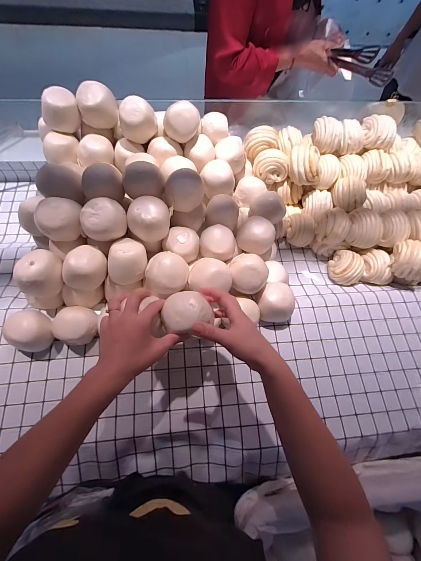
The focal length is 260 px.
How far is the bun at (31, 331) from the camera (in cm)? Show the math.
Endpoints: (1, 332), (52, 332)
Physical size ≈ 10.5 cm
Size in the image = 52 − 1 = 51 px
Distance from the camera = focal length × physical size / size in the image = 260 × 10.5 / 51 = 53.5 cm
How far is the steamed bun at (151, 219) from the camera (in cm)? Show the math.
Endpoints: (148, 195), (148, 243)
Physical size ≈ 10.1 cm
Size in the image = 243 − 195 = 48 px
Distance from the camera = focal length × physical size / size in the image = 260 × 10.1 / 48 = 54.7 cm
